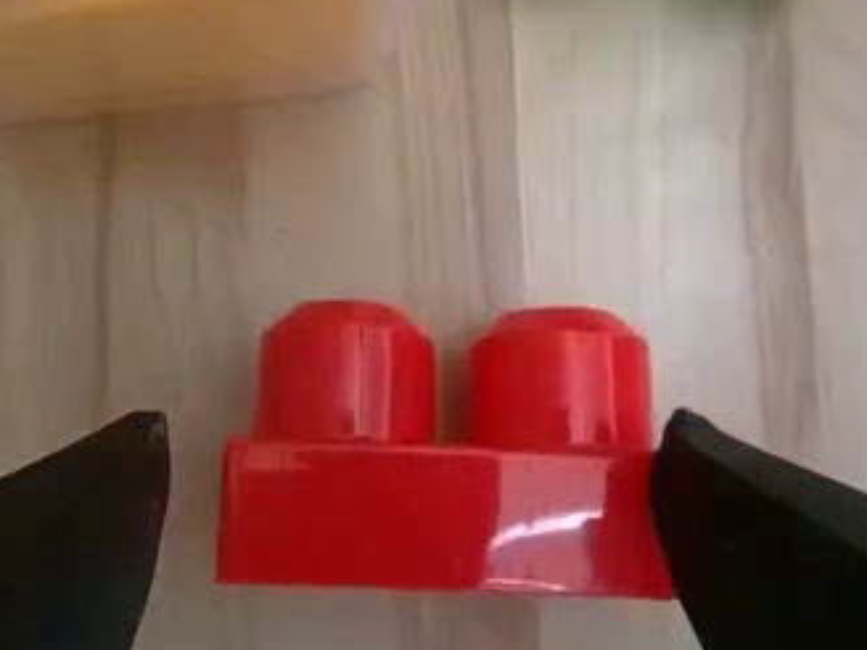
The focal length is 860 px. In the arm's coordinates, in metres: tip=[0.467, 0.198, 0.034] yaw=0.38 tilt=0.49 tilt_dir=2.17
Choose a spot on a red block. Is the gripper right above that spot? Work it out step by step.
Red block: at (445, 455)
Where the gripper would land: (418, 441)
Offset right in the picture: about 0.003 m
Offset up in the picture: about -0.001 m
Picture right, in the arm's axes = (cos(yaw), sin(yaw)) = (cos(0.38), sin(0.38)) = (0.929, 0.371)
Picture up, in the arm's axes = (-sin(yaw), cos(yaw)) = (-0.371, 0.929)
Move = offset right * picture right + offset up * picture up = 0.003 * (0.929, 0.371) + (-0.001) * (-0.371, 0.929) = (0.003, 0.000) m
New position = tip + move = (0.467, 0.198) + (0.003, 0.000) = (0.470, 0.198) m
Length of the move = sqrt(0.003^2 + 0.000^2) = 0.003 m
Lined up (within 0.02 m)? 0.003 < 0.02, so yes
